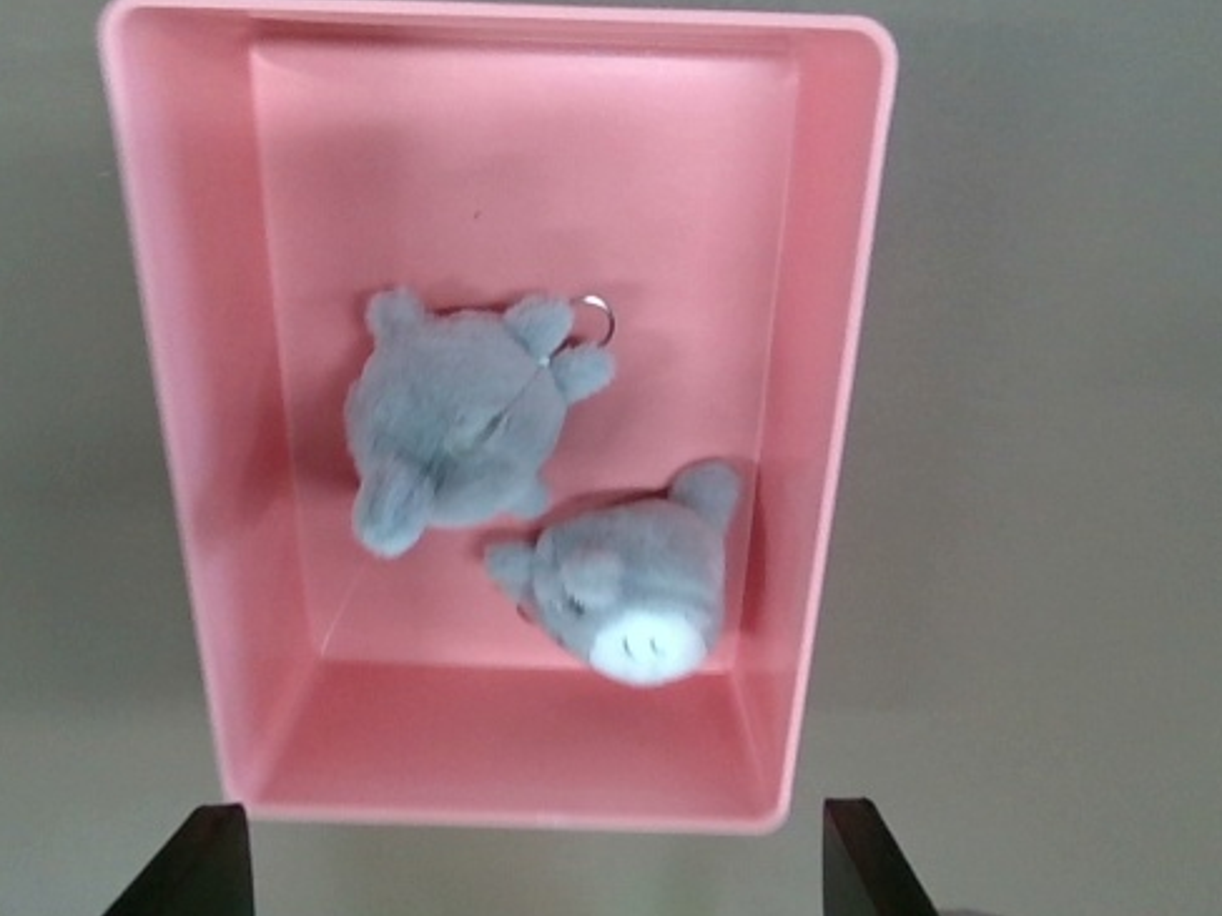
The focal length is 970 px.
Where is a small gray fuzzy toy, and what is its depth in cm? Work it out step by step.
Position in the image: (621, 583)
Endpoints: (607, 508), (676, 678)
Size in the image = sqrt((676 - 607)^2 + (678 - 508)^2) = 183 px
Real size ≈ 7.9 cm
Distance = focal length * real size / size in the image = 970 * 7.9 / 183 = 41.9 cm
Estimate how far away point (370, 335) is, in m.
0.431
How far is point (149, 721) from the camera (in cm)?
51.7
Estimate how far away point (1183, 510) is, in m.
0.461
